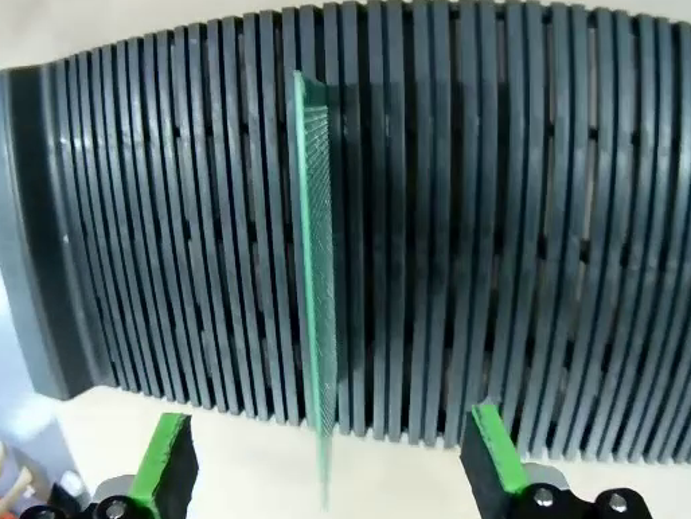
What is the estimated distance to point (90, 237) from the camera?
221mm

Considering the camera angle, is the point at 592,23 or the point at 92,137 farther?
the point at 92,137

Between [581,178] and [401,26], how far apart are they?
0.269ft

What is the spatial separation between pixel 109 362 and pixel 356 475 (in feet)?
0.488

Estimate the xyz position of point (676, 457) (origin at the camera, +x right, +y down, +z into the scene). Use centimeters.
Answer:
(15.6, 9.0, 17.7)

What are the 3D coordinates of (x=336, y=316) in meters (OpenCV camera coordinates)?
(-0.004, 0.023, 0.200)

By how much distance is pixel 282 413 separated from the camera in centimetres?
22.4

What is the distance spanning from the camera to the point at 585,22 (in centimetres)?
14.0

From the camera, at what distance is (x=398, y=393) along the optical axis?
0.666 ft

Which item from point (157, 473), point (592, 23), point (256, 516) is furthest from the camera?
point (256, 516)

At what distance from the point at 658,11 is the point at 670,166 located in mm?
62

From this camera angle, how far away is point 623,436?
18.3 centimetres

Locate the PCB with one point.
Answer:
(316,261)

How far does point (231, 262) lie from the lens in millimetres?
203

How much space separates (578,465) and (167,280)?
0.213m

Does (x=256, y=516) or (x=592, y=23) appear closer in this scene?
(x=592, y=23)

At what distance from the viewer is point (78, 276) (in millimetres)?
233

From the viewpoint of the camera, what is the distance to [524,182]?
0.543ft
